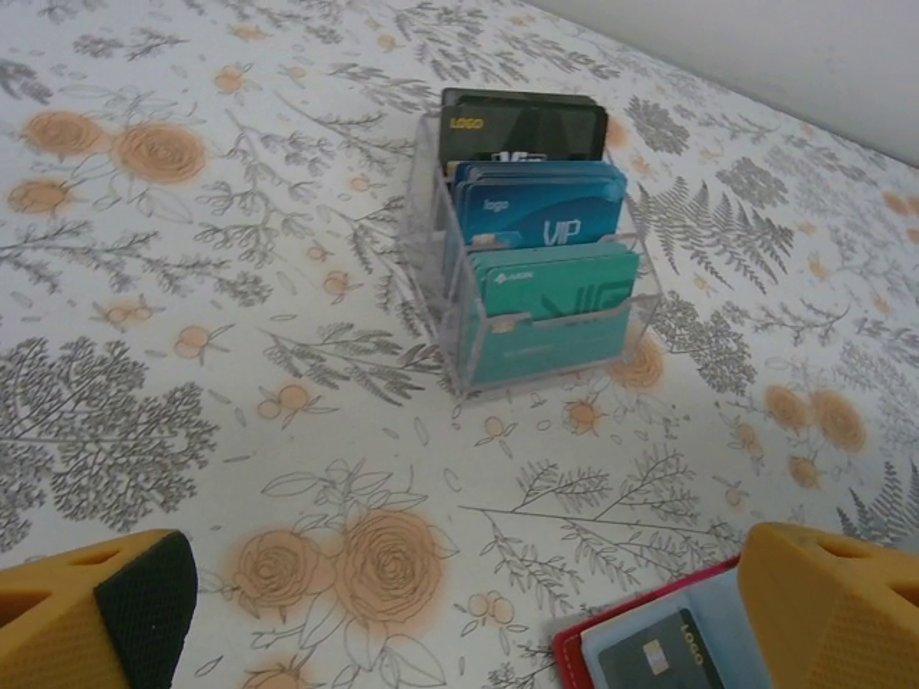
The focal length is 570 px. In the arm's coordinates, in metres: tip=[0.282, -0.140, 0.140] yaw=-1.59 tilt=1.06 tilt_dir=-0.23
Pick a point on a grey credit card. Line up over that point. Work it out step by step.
Grey credit card: at (664, 661)
Where the gripper would land: (336, 637)
Error right in the picture ≈ 0.130 m
Error up in the picture ≈ -0.006 m
Picture right, in the arm's axes = (cos(yaw), sin(yaw)) = (cos(-1.59), sin(-1.59)) = (-0.019, -1.000)
Picture up, in the arm's axes = (-sin(yaw), cos(yaw)) = (1.000, -0.019)
Move = error right × picture right + error up × picture up = 0.130 × (-0.019, -1.000) + (-0.006) × (1.000, -0.019) = (-0.008, -0.130) m
New position = tip + move = (0.282, -0.140) + (-0.008, -0.130) = (0.274, -0.270) m
Distance to move = √((-0.008)² + (-0.130)²) = 0.130 m
Lined up to begin with (within 0.02 m)? 0.130 ≥ 0.02, so no
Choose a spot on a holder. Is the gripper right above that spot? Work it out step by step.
Holder: at (575, 646)
Where the gripper would land: (336, 637)
Error right in the picture ≈ 0.091 m
Error up in the picture ≈ -0.001 m
Picture right, in the arm's axes = (cos(yaw), sin(yaw)) = (cos(-1.59), sin(-1.59)) = (-0.019, -1.000)
Picture up, in the arm's axes = (-sin(yaw), cos(yaw)) = (1.000, -0.019)
Move = error right × picture right + error up × picture up = 0.091 × (-0.019, -1.000) + (-0.001) × (1.000, -0.019) = (-0.003, -0.091) m
New position = tip + move = (0.282, -0.140) + (-0.003, -0.091) = (0.279, -0.231) m
Distance to move = √((-0.003)² + (-0.091)²) = 0.091 m
Lined up (within 0.02 m)? 0.091 ≥ 0.02, so no
